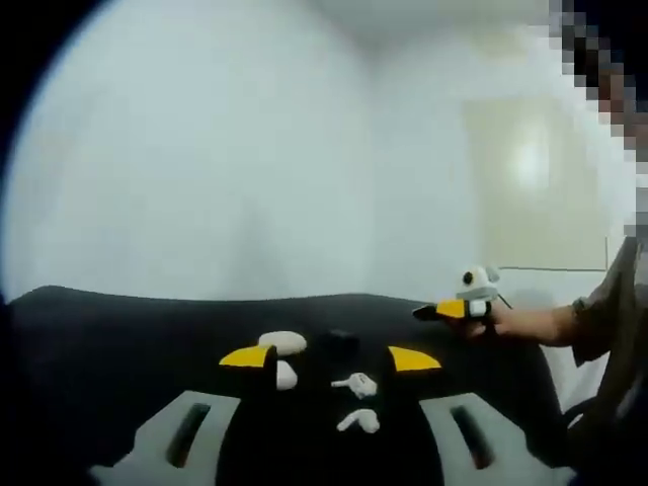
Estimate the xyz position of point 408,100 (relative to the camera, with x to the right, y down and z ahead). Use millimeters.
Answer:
(404, -776, 864)

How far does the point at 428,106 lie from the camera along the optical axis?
78.8 centimetres

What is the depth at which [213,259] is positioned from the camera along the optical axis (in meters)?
0.523

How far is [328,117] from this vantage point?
0.806 meters

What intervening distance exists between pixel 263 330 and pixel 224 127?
58.3cm

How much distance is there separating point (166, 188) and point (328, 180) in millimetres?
590

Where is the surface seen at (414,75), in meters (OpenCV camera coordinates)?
(0.465, -0.971, 0.828)

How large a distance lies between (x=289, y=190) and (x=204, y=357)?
1.969 feet

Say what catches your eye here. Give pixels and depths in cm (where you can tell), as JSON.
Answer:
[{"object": "white charging case", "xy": [282, 342], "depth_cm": 24.1}, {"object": "black table", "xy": [122, 334]}, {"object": "pale wall", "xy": [253, 152], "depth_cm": 59.7}, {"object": "dark case", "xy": [341, 339], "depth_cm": 29.9}]

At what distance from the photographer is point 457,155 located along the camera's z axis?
711mm

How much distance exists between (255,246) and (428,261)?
0.632m

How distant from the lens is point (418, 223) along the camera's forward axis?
821mm

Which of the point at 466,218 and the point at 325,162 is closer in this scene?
the point at 466,218

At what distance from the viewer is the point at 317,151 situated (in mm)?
775

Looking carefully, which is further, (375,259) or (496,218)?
(375,259)

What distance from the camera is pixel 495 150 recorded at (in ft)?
1.935

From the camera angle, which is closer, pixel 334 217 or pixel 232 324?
pixel 232 324

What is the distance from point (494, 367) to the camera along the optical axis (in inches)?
7.29
